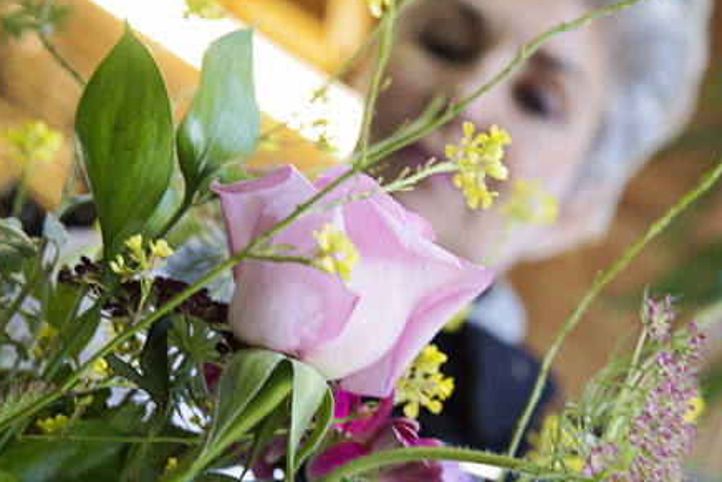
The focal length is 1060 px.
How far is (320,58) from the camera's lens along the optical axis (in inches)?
106

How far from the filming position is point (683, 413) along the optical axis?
0.27m

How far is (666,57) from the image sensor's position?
3.72 feet

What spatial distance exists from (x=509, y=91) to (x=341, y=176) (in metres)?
0.70

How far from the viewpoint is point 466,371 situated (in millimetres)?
808

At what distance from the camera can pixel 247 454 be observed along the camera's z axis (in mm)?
297

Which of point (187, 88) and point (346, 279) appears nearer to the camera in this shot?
point (346, 279)

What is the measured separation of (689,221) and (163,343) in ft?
3.92

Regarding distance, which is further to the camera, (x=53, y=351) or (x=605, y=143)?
(x=605, y=143)

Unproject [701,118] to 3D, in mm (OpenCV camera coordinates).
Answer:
(721, -258, 2256)

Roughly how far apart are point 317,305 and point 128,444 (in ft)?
0.28

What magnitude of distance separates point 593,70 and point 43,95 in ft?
6.05

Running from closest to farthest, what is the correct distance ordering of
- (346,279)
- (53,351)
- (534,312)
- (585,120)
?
(346,279) → (53,351) → (585,120) → (534,312)

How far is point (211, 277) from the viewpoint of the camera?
0.81 feet

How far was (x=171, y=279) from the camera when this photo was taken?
0.97 ft

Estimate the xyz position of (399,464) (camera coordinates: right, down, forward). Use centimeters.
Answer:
(1, 6, 29)

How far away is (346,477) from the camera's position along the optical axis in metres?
0.26

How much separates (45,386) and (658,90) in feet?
3.23

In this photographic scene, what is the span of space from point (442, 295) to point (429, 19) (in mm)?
752

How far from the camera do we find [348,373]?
0.27 meters

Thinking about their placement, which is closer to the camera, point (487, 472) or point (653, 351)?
point (653, 351)

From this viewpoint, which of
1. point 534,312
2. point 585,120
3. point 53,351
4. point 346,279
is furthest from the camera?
point 534,312

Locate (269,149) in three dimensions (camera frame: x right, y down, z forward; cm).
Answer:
(-3, -3, 40)
